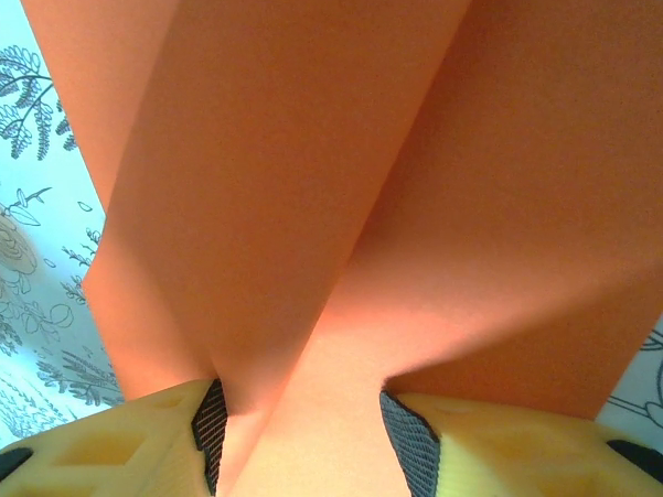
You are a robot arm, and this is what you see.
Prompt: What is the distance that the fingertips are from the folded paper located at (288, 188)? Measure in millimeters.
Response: 50 millimeters

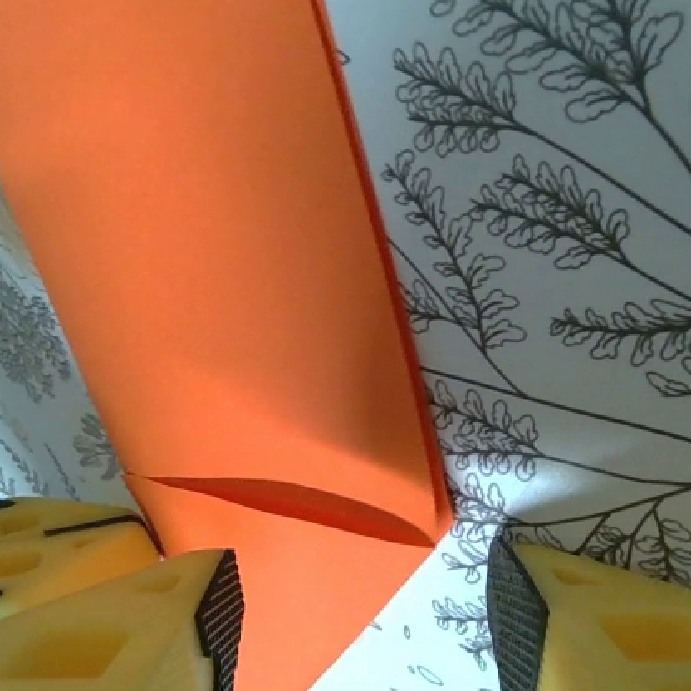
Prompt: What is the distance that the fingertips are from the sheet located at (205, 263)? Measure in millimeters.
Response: 55 millimeters

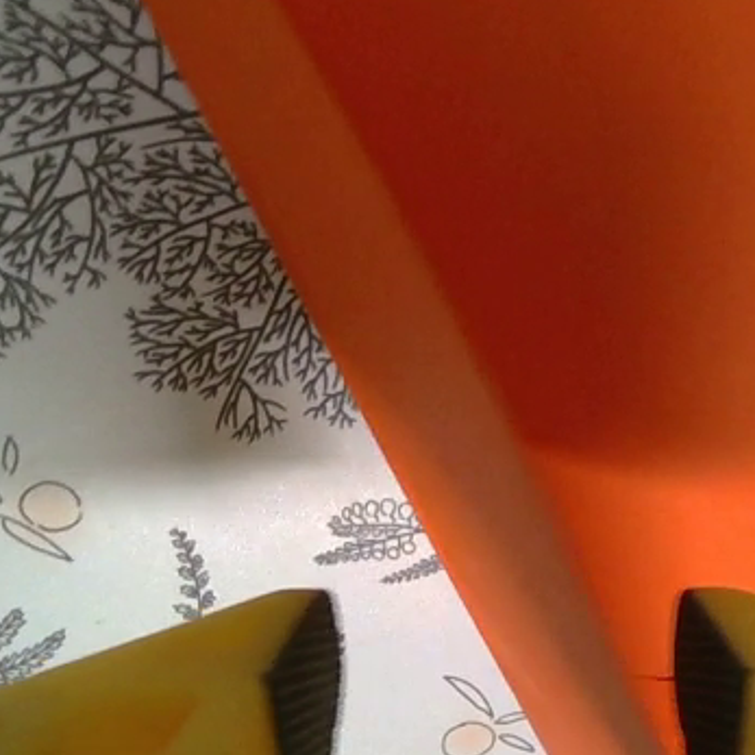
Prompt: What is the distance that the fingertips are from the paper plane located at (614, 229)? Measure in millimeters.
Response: 48 millimeters

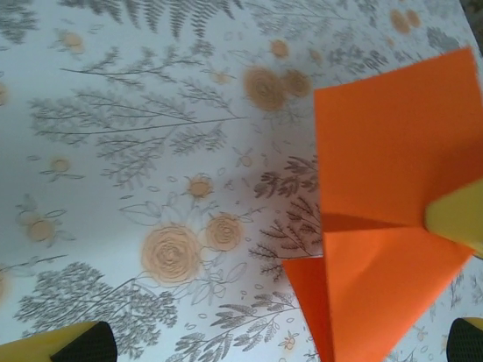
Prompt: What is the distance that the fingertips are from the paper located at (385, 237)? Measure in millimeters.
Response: 111 millimeters

